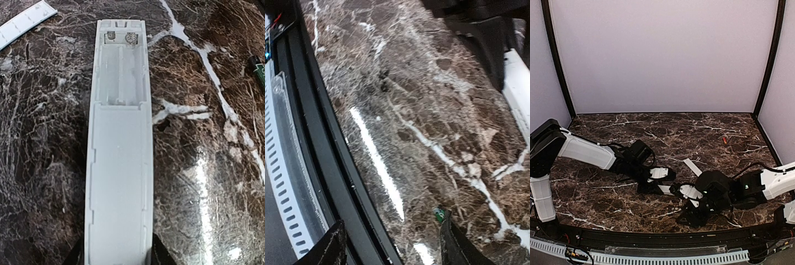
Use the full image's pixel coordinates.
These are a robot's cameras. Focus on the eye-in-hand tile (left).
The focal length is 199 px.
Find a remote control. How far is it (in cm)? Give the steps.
Pixel: (118, 173)
Edges: (87, 147), (152, 149)
Apparent size = √((152 − 87)² + (149 − 147)²) = 65 px
True size ≈ 2.9 cm
Distance = focal length × true size ÷ apparent size = 199 × 2.9 ÷ 65 = 8.9 cm
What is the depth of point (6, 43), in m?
0.132
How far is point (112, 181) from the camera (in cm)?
8.2
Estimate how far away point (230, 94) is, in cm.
11.5
